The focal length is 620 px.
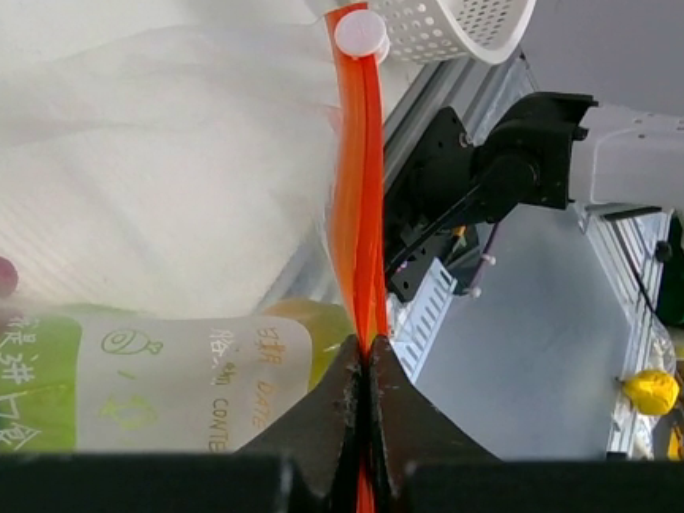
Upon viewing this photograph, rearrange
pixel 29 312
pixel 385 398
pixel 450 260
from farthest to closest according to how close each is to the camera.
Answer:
pixel 450 260 > pixel 29 312 > pixel 385 398

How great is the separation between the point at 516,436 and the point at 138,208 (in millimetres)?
429

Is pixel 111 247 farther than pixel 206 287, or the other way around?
pixel 206 287

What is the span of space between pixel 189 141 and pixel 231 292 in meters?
0.092

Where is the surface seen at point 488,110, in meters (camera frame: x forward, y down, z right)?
(0.640, -0.152, 0.152)

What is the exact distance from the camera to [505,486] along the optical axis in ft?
0.108

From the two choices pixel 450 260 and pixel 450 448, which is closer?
pixel 450 448

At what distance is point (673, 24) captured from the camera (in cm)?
64.1

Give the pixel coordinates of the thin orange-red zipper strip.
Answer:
[363,174]

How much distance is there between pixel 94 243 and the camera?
320 millimetres

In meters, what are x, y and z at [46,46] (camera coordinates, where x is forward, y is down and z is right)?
(0.316, -0.104, -0.147)

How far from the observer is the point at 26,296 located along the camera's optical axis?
292 millimetres

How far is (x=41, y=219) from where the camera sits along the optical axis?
0.303 m

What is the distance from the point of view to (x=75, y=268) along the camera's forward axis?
0.311 meters

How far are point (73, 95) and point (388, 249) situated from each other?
0.779 feet

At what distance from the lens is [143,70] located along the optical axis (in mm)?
354

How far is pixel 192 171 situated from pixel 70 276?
0.314 feet

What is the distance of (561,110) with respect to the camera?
16.80 inches
